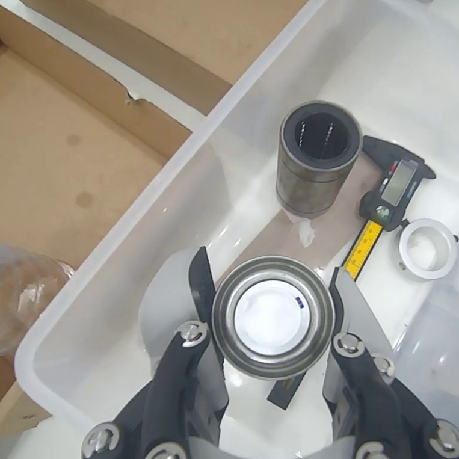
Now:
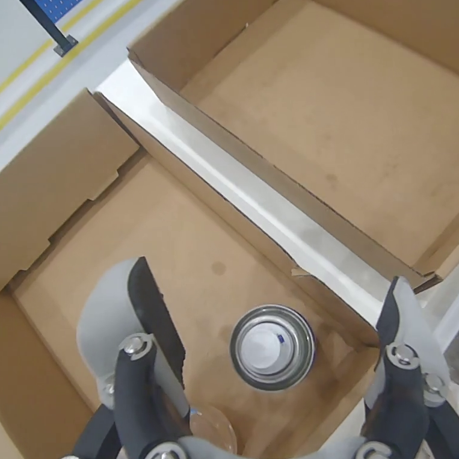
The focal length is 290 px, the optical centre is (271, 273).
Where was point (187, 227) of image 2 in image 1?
[43, 107]
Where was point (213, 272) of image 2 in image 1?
[70, 145]
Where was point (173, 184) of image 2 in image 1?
[30, 70]
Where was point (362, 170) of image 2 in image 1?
[215, 51]
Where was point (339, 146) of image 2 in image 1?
[195, 32]
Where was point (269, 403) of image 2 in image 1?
hidden
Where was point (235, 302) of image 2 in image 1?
[93, 170]
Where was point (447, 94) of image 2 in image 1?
out of view
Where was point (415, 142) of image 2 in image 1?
[262, 29]
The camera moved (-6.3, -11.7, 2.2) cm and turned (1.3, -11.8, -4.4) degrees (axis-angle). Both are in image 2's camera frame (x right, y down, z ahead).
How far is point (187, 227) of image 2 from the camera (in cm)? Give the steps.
Same point in image 1: (43, 107)
Lens distortion: too large to triangulate
Depth ≈ 26.7 cm
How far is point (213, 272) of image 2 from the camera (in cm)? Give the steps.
Same point in image 1: (70, 145)
Lens distortion: too large to triangulate
Depth ≈ 25.4 cm
